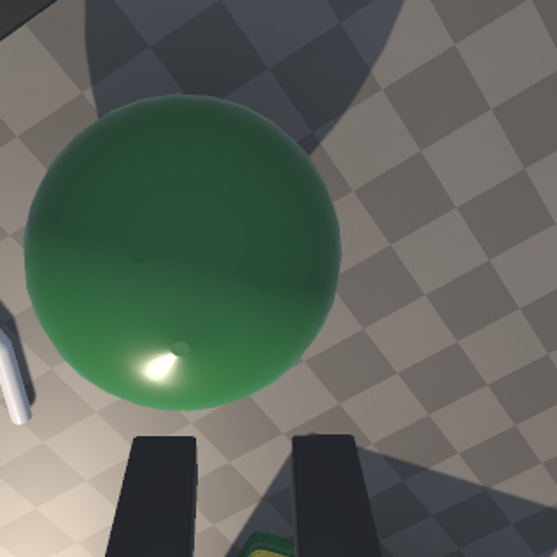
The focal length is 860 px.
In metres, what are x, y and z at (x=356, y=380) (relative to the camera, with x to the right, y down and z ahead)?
(0.022, 0.029, 0.252)

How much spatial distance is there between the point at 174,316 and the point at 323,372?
102 mm

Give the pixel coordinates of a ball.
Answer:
(183,253)

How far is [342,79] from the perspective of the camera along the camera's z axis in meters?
0.201

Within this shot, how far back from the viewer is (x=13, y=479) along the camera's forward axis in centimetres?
26.4

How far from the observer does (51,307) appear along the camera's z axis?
164mm

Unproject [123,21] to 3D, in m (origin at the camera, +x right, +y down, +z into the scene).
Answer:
(-0.035, -0.057, 0.190)

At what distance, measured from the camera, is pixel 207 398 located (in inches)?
6.67

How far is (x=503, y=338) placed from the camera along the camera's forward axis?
24.7cm

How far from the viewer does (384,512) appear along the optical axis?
0.929 feet

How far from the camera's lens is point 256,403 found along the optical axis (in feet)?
0.834

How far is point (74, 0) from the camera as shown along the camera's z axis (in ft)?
0.612
